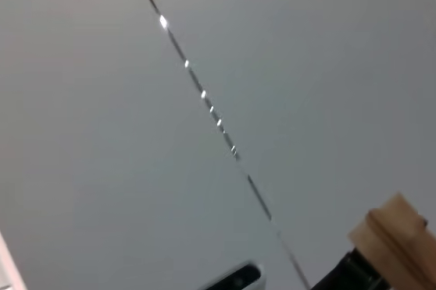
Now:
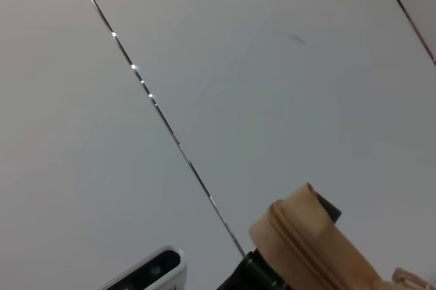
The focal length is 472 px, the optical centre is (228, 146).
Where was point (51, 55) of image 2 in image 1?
[130, 84]
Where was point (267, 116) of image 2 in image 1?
[330, 139]
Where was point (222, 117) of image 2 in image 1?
[286, 140]
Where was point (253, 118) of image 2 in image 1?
[316, 141]
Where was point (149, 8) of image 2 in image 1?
[218, 40]
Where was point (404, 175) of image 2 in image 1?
out of view
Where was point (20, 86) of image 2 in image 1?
[103, 113]
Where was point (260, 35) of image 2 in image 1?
[322, 62]
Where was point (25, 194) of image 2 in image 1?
[105, 211]
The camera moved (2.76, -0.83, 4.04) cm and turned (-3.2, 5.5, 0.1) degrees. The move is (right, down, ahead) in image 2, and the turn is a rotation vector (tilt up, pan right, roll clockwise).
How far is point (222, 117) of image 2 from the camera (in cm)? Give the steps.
Match in image 1: (286, 140)
Lens distortion: small
With the camera's turn undone = (286, 140) rotated by (3.2, -5.5, -0.1) degrees = (240, 114)
Parallax in x = 240 − 222 = 18 px
Pixels from centre = 240 − 228 = 12 px
Depth = (focal length × move right − pixels from centre × move ahead) / parallax = (472 × 2.76 − 12 × 4.04) / 18 = (1302.72 − 48.48) / 18 = 1254.24 / 18 = 69.7 cm
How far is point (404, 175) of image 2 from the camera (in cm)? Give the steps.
Match in image 1: out of view, so can't triangulate
Estimated depth ≈ 70.3 cm
